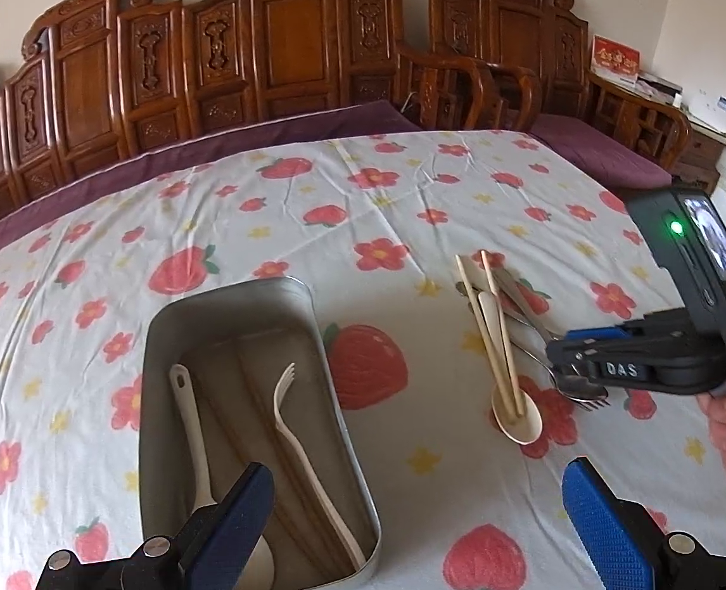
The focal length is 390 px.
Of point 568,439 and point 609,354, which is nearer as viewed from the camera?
point 609,354

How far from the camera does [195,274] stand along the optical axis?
37.9cm

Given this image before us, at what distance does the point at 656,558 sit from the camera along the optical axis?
0.05 metres

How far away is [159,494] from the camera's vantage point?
0.587 ft

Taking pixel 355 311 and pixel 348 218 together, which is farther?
pixel 348 218

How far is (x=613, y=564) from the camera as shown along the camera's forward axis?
60 mm

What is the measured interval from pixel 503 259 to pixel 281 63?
106.8 cm

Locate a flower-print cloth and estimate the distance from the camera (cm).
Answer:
(420, 561), 18.0 cm

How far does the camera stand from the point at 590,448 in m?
0.23

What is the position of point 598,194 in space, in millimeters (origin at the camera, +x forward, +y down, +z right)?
(530, -177, 367)

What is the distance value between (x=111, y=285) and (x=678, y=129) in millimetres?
1502

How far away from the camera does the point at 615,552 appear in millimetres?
61

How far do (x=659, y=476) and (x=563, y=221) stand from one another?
13.50 inches

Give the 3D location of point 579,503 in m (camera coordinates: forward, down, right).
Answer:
(0.085, 0.057, 0.060)

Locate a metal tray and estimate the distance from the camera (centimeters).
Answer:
(243, 320), 29.8 centimeters

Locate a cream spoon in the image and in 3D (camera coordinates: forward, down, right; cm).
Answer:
[192,428], at (24.3, 8.7, -12.2)

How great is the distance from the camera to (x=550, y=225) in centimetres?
44.3

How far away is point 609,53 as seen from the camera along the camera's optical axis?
1209mm

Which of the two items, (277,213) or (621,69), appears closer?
(277,213)

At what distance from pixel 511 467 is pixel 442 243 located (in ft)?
0.81

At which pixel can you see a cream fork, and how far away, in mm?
(300, 441), 242 mm
